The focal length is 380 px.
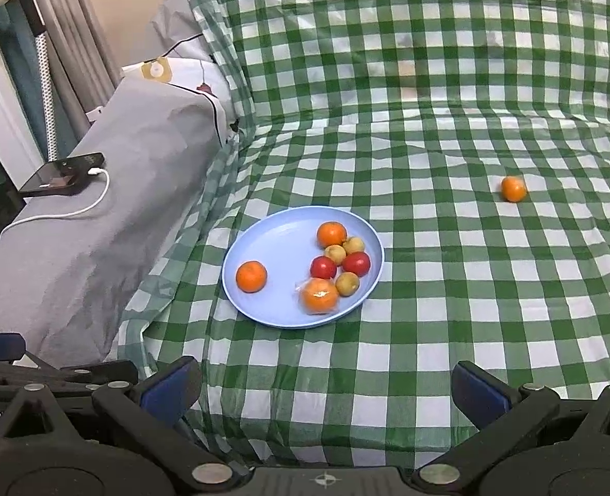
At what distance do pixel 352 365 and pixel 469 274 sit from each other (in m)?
0.175

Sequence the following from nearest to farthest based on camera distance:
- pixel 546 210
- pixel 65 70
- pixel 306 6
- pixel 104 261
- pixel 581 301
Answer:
pixel 581 301, pixel 104 261, pixel 546 210, pixel 306 6, pixel 65 70

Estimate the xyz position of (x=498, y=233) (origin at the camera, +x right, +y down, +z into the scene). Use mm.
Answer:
(249, -21, 455)

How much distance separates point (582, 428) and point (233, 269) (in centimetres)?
44.6

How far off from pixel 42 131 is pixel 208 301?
82.0cm

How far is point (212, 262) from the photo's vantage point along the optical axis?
0.501 metres

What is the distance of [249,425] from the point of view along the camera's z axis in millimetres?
355

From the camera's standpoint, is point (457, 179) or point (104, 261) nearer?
point (104, 261)

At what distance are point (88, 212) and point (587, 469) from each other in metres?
0.503

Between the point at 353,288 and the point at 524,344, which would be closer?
the point at 524,344

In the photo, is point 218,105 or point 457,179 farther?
point 218,105

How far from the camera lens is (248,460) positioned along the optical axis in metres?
0.376

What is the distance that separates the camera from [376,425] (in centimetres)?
32.5

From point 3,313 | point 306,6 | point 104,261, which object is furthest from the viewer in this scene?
point 306,6

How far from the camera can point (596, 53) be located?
0.531 metres

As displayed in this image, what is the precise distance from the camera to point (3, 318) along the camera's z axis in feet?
1.036

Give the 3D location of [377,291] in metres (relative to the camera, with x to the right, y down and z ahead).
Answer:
(0.082, 0.049, 0.430)

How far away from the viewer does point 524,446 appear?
62mm

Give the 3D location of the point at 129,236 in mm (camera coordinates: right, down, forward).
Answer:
(-232, -18, 474)

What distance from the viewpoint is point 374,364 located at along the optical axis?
0.367 metres

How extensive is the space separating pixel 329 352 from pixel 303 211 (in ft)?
0.697

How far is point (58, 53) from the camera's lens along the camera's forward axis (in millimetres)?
715

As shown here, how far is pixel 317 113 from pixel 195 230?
0.382 metres
